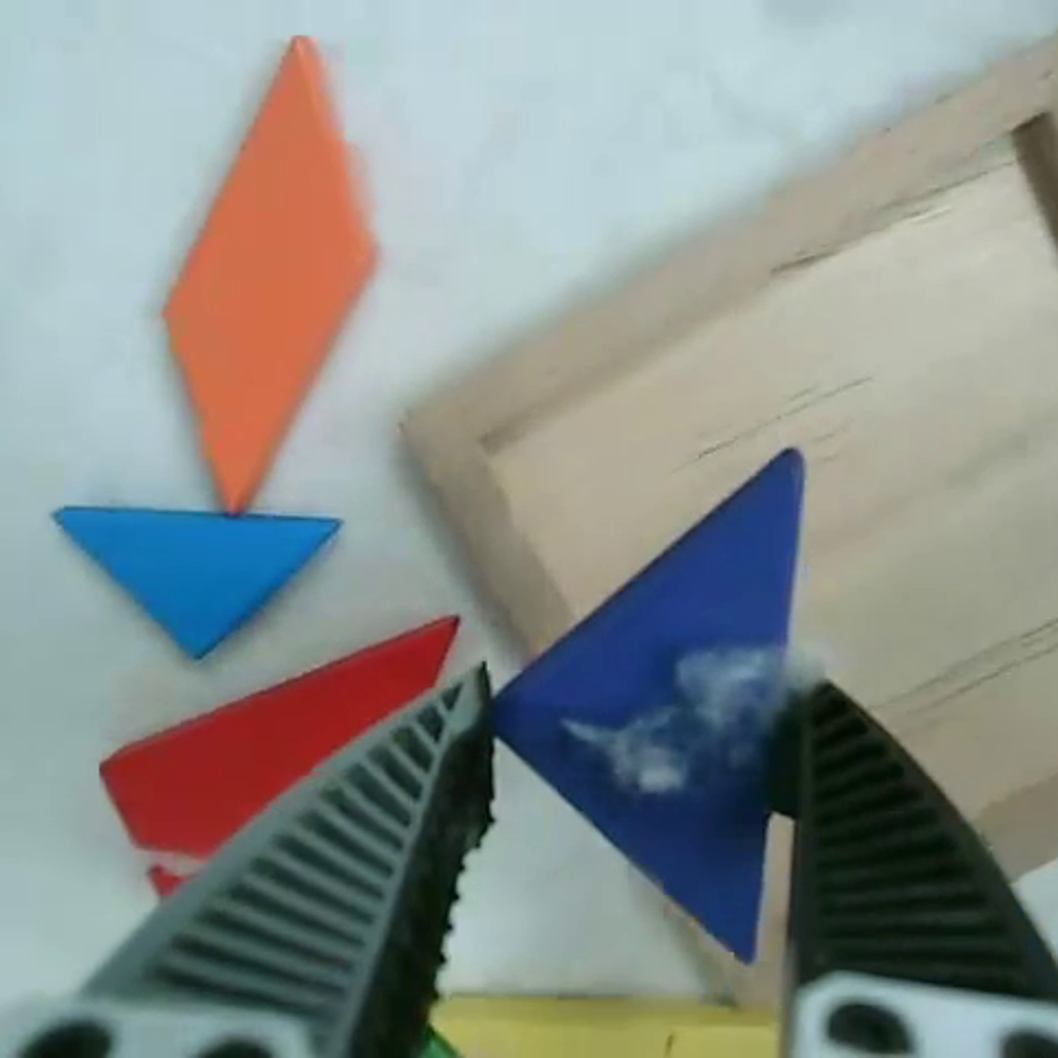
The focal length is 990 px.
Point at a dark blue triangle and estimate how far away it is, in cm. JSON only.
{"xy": [666, 684], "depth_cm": 11.3}
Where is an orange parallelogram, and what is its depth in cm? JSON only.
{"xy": [272, 276], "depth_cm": 16.4}
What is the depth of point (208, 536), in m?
0.168
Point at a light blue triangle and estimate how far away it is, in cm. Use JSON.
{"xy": [192, 563], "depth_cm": 16.8}
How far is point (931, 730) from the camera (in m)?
0.176
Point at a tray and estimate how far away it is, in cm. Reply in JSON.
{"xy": [737, 243], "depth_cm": 16.1}
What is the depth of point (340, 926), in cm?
8.6
